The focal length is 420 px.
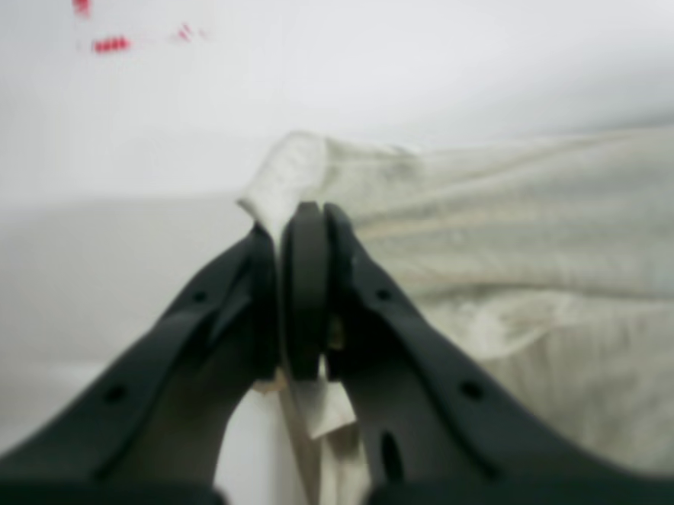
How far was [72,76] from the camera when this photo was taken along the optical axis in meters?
0.240

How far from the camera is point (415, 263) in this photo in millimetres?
184

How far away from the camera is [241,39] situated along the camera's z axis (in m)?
0.230

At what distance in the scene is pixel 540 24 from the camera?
21.1 centimetres

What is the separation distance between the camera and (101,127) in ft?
0.776

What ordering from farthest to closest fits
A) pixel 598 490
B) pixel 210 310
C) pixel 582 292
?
pixel 582 292
pixel 210 310
pixel 598 490

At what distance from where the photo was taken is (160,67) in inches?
9.23

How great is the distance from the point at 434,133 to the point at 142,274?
0.573 ft

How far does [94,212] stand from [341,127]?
0.497ft

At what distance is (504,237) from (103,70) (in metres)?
0.242

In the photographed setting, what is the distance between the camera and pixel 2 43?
247mm

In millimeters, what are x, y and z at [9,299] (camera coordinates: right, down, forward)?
(-196, 28, 229)

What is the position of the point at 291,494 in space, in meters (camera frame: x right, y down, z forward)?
(-0.024, 0.126, 0.212)

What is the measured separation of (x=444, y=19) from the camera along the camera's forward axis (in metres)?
0.217

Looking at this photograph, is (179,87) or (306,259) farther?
(179,87)

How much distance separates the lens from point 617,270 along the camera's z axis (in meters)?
0.184

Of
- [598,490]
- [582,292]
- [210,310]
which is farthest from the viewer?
[582,292]

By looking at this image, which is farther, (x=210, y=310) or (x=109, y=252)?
(x=109, y=252)

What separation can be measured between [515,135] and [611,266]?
0.238 feet

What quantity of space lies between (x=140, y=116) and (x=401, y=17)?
6.12 inches

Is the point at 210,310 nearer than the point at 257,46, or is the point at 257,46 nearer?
the point at 210,310

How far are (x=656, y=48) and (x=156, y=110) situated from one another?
254 mm

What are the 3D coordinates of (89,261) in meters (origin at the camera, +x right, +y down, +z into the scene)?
(-0.144, 0.005, 0.228)
